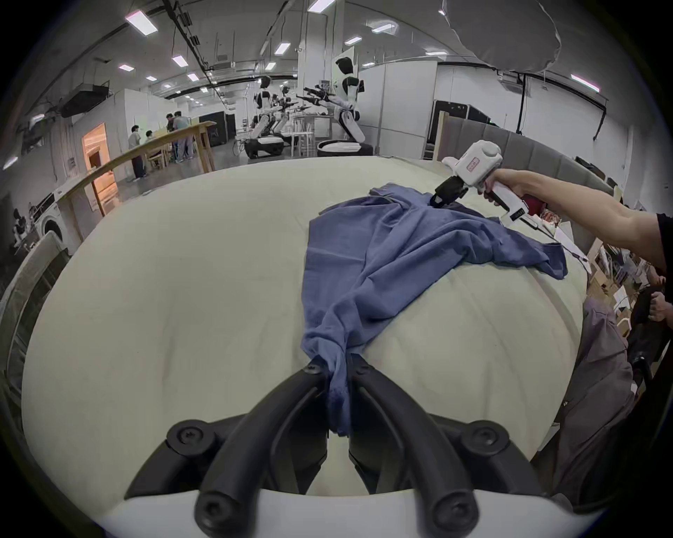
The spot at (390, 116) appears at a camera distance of 8 ft.
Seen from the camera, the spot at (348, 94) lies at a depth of 6 ft.
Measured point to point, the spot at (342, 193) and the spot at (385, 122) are 11 ft apart.
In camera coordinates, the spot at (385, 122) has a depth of 9 ft.
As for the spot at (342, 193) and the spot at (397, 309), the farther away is the spot at (342, 193).
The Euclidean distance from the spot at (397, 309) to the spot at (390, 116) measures 11 ft.
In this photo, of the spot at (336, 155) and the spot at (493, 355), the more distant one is the spot at (336, 155).
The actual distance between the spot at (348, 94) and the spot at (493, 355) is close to 9 ft.
